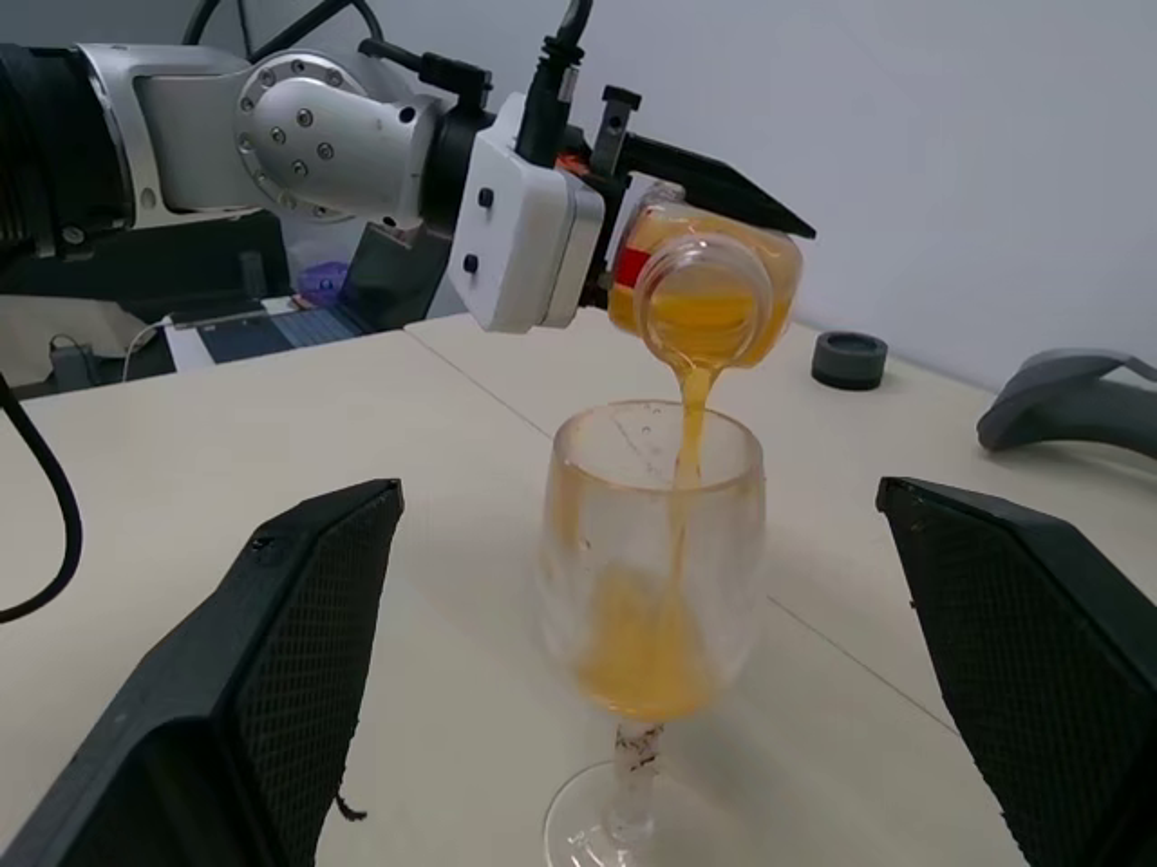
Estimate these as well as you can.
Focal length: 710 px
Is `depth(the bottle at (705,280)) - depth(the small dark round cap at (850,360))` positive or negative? Negative
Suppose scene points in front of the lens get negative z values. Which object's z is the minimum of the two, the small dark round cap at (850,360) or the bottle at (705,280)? The small dark round cap
